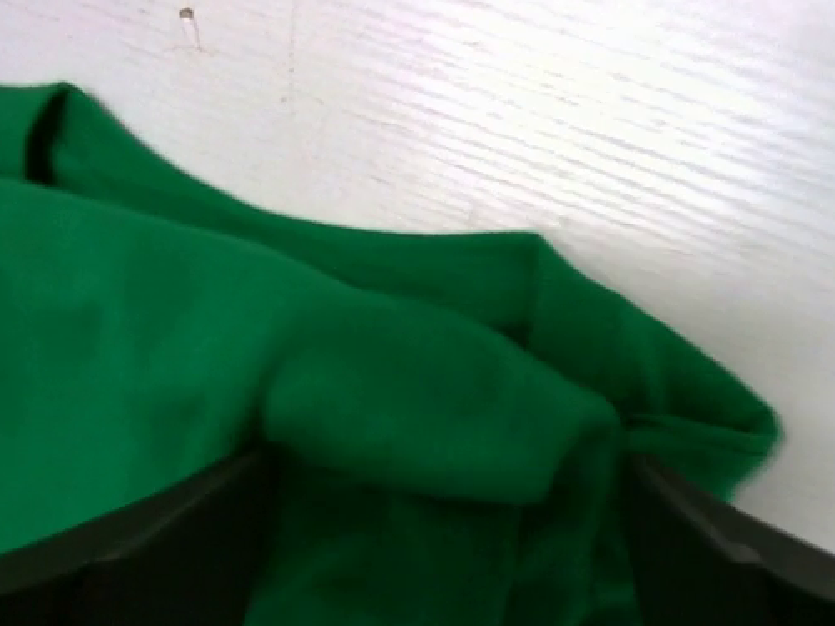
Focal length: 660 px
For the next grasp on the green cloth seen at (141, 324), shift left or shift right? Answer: left
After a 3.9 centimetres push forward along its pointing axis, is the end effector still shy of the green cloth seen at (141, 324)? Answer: No
